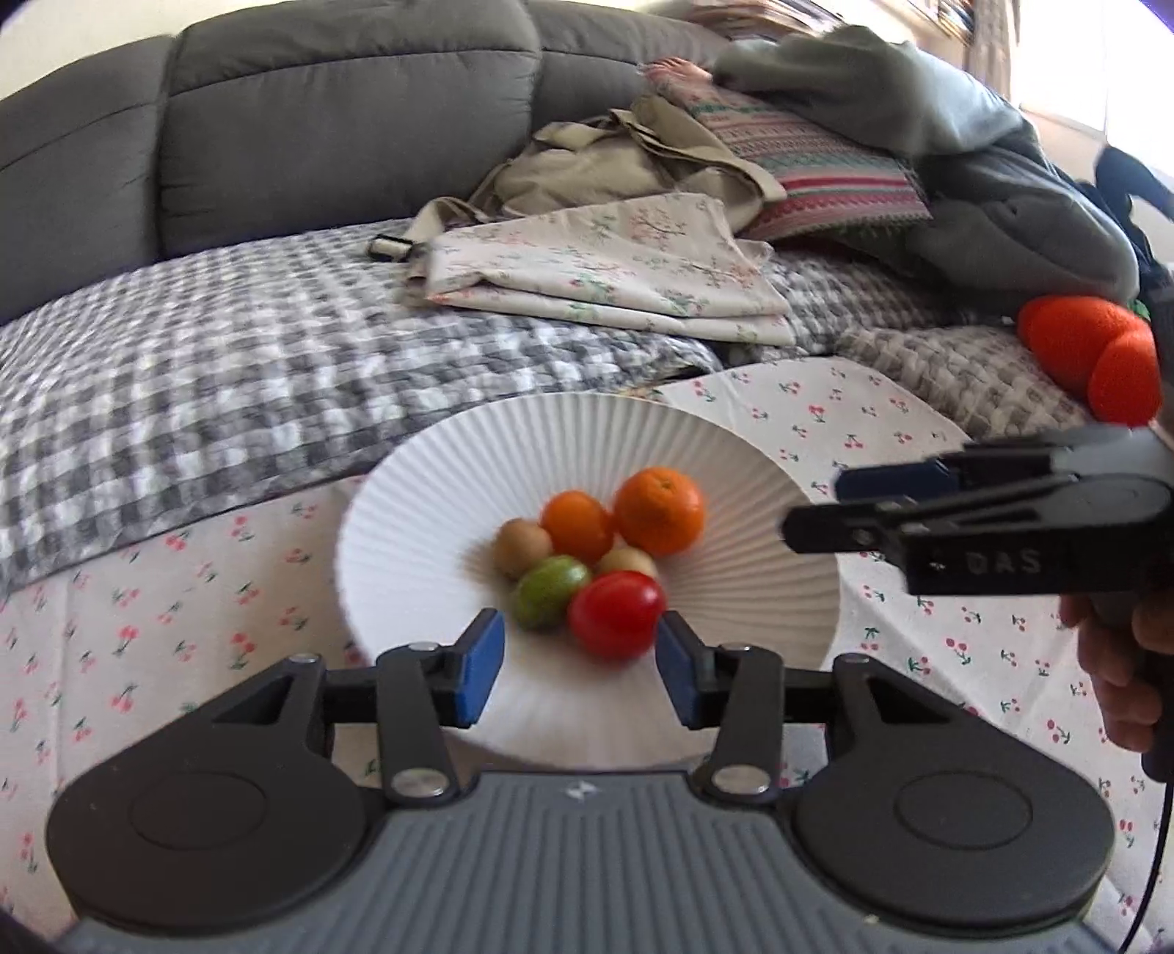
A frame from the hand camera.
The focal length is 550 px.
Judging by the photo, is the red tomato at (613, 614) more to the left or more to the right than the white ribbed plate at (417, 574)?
right
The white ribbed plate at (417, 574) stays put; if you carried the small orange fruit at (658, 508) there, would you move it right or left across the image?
left
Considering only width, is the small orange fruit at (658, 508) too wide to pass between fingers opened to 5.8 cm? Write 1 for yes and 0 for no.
0
